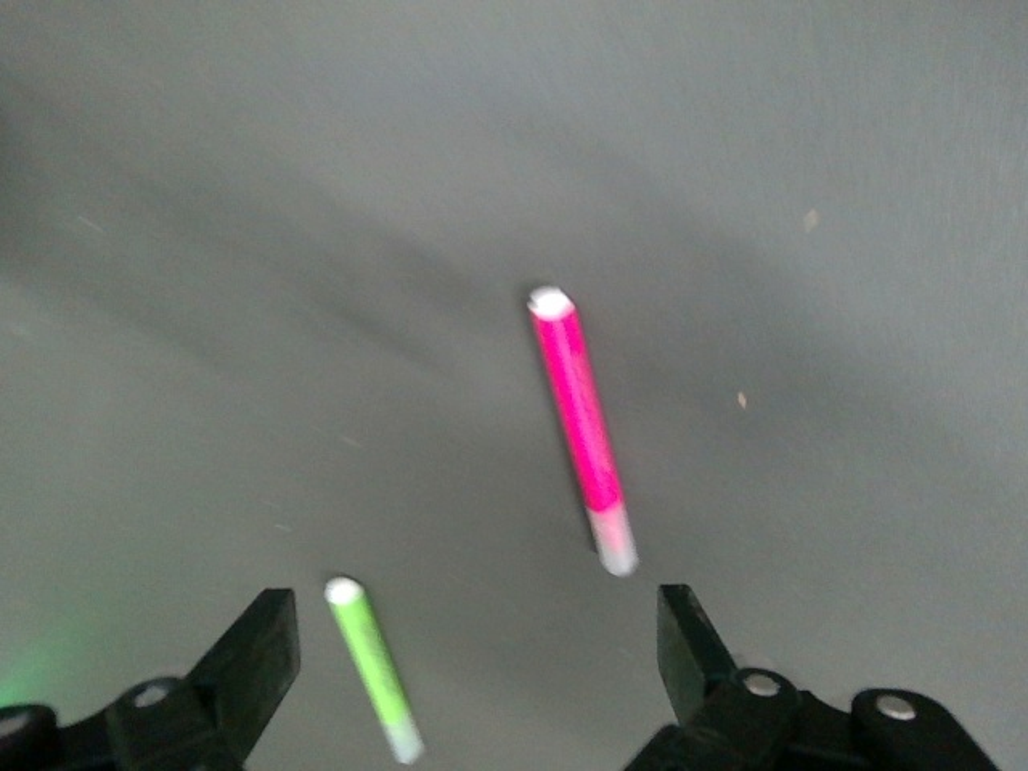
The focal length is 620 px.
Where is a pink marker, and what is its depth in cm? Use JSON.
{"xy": [580, 424], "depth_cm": 24.7}
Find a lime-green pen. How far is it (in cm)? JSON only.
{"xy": [373, 667], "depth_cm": 33.1}
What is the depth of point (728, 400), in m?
0.247
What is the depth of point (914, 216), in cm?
20.9
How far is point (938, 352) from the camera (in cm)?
22.8
